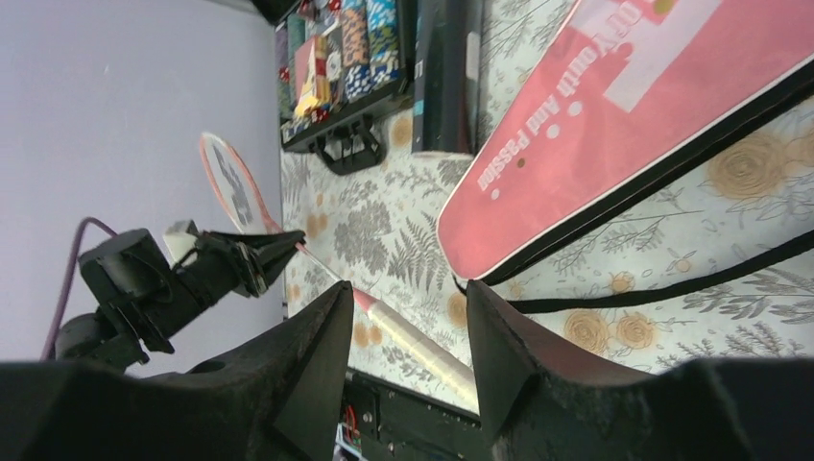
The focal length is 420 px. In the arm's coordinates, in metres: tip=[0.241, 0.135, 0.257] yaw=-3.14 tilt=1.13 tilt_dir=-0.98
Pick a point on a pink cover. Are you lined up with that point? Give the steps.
Pink cover: pixel (651, 67)
Going straight down, the gripper lands at: (666, 252)
Offset right in the picture ≈ 0.000 m
Offset up in the picture ≈ 0.130 m
Picture right, in the arm's axes = (cos(yaw), sin(yaw)) = (cos(-3.14), sin(-3.14)) = (-1.000, -0.002)
Picture up, in the arm's axes = (-sin(yaw), cos(yaw)) = (0.002, -1.000)
Move = offset right · picture right + offset up · picture up = 0.000 · (-1.000, -0.002) + 0.130 · (0.002, -1.000) = (0.000, -0.130) m
Goal = tip + move = (0.241, 0.135) + (0.000, -0.130) = (0.241, 0.005) m
Distance to move = √(0.000² + (-0.130)²) = 0.130 m
Lined up (within 0.02 m)? 0.130 ≥ 0.02, so no
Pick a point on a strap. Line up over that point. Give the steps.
Strap: pixel (750, 266)
Going straight down, the gripper lands at: (666, 252)
Offset right in the picture ≈ 0.050 m
Offset up in the picture ≈ -0.007 m
Picture right, in the arm's axes = (cos(yaw), sin(yaw)) = (cos(-3.14), sin(-3.14)) = (-1.000, -0.002)
Picture up, in the arm's axes = (-sin(yaw), cos(yaw)) = (0.002, -1.000)
Move = offset right · picture right + offset up · picture up = 0.050 · (-1.000, -0.002) + (-0.007) · (0.002, -1.000) = (-0.050, 0.007) m
Goal = tip + move = (0.241, 0.135) + (-0.050, 0.007) = (0.191, 0.142) m
Distance to move = √((-0.050)² + 0.007²) = 0.050 m
Lined up to begin with (within 0.02 m)? 0.050 ≥ 0.02, so no
